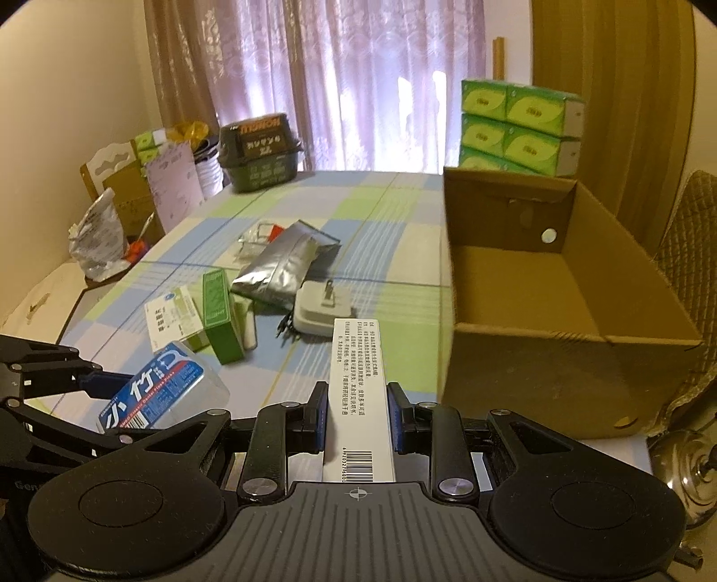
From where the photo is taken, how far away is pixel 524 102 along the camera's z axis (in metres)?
0.485

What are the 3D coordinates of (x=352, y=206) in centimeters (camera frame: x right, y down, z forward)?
(-0.9, -20.6, 64.3)

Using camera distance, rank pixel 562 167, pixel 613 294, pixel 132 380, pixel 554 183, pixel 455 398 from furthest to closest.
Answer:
pixel 562 167
pixel 554 183
pixel 613 294
pixel 455 398
pixel 132 380

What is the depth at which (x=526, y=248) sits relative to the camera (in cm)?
47.6

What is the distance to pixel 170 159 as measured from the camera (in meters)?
1.174

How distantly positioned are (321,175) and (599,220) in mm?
651

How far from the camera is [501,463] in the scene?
6.8cm

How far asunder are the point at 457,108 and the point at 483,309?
1343 millimetres

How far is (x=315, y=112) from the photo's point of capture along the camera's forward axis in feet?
4.729

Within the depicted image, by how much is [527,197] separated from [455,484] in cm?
47.2

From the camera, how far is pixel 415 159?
1541 mm

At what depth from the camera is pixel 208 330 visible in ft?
1.047

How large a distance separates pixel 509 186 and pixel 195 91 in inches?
73.49

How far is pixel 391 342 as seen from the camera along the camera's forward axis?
1.193ft

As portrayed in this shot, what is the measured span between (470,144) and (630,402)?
0.643 meters

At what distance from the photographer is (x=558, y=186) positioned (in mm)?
396

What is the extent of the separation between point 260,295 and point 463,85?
0.620 m

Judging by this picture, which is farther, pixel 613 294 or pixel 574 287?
pixel 574 287

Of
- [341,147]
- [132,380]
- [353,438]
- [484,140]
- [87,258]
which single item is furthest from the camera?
[341,147]

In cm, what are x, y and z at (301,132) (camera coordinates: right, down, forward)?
(-27.7, -88.8, 149.4)

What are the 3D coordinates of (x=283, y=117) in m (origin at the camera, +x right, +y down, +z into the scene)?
(-0.172, -0.453, 0.682)

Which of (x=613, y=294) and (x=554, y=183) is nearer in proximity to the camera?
(x=613, y=294)

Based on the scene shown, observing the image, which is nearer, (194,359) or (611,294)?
(194,359)
